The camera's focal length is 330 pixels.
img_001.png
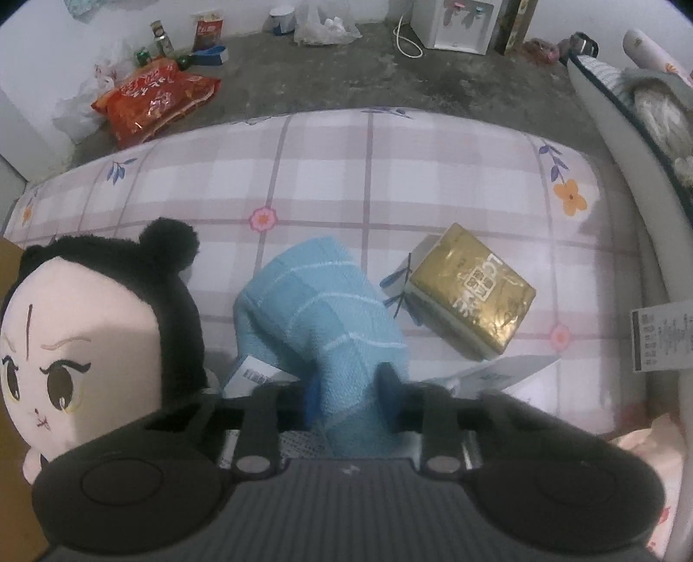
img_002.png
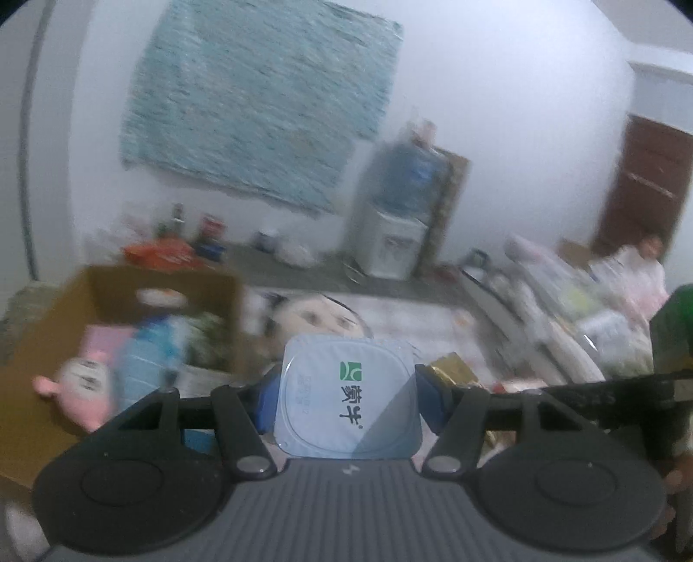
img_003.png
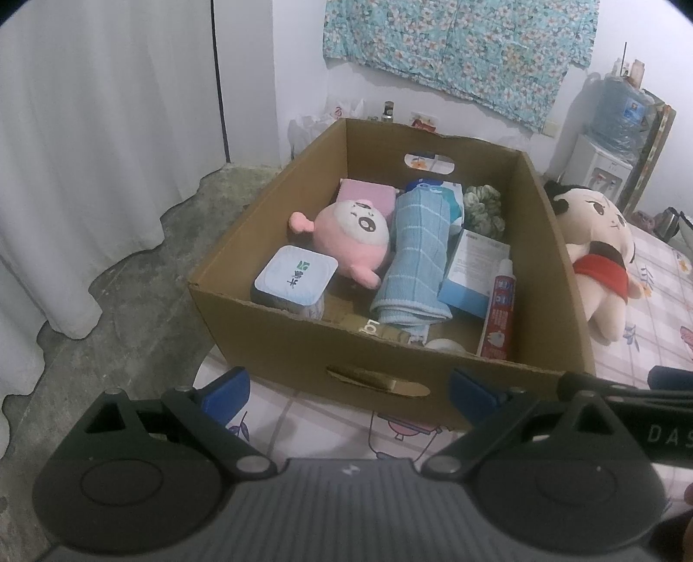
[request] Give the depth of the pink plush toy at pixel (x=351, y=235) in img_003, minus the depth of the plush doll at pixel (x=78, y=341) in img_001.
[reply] 9.0in
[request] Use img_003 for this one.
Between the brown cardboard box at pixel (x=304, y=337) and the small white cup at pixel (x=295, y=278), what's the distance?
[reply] 3.9in
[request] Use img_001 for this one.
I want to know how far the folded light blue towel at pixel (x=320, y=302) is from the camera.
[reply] 5.6in
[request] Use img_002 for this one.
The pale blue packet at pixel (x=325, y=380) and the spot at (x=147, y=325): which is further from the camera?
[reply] The spot at (x=147, y=325)
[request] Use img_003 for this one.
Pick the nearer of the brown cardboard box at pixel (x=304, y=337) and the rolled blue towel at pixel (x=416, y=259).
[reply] The brown cardboard box
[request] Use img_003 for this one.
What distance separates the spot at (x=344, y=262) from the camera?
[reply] 13.2in
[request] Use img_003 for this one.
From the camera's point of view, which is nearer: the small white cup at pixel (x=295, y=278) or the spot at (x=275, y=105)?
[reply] The small white cup at pixel (x=295, y=278)
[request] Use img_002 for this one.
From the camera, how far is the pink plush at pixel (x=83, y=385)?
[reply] 10.4in
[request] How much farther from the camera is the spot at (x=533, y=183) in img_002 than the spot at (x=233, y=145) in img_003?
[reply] 26.3in
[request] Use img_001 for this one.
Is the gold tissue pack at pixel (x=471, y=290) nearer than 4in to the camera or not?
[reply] No
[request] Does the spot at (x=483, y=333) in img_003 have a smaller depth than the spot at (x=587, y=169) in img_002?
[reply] Yes
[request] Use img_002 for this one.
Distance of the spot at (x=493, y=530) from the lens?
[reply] 1.5in
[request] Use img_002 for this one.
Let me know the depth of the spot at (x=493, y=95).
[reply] 64.8in
